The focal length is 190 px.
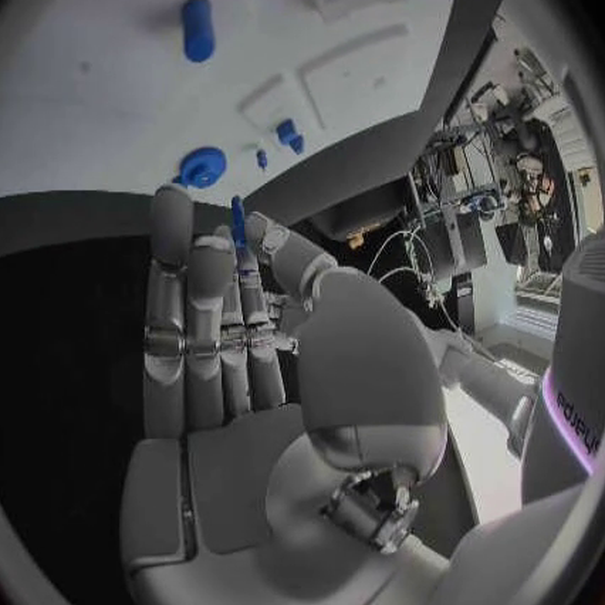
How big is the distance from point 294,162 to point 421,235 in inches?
48.04

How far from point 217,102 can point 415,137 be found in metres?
0.408

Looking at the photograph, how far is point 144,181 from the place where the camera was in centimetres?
16.6

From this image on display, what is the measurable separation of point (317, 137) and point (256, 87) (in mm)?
145

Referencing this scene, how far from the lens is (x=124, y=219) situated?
220mm

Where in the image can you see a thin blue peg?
[237,219]

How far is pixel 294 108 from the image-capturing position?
0.582 feet

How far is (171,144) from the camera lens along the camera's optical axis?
14.4cm

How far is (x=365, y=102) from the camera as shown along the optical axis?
19.6 cm

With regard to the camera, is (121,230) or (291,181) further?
(291,181)

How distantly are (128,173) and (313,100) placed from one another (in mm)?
226

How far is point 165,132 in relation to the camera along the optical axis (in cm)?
12.7

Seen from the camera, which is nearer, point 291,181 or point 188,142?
point 188,142

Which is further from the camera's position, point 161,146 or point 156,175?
point 156,175

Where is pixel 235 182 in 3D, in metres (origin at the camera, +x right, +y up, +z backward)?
(-0.114, 0.167, -0.292)

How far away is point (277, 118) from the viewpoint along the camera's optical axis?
184 millimetres

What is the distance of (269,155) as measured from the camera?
0.842 ft

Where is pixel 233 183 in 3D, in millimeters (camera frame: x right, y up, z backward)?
(-118, 167, -295)
